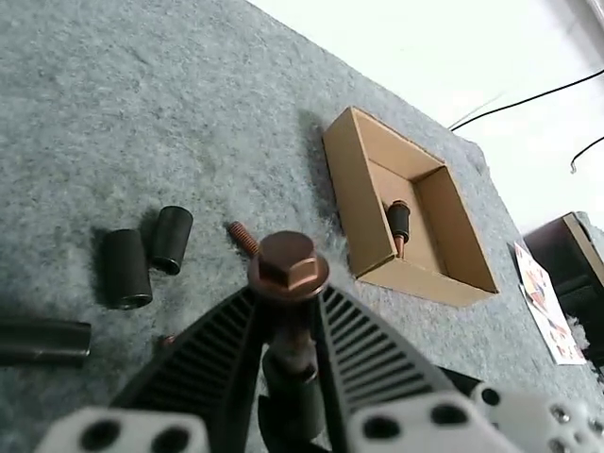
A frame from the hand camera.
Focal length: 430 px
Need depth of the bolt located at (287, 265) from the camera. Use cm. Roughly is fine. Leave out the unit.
11
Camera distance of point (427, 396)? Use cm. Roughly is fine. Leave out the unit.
8
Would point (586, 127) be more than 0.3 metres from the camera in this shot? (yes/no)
yes
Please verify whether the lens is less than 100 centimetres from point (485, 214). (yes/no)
yes
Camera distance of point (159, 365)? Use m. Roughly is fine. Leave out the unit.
0.09
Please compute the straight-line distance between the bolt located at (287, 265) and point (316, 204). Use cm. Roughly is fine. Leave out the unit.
23
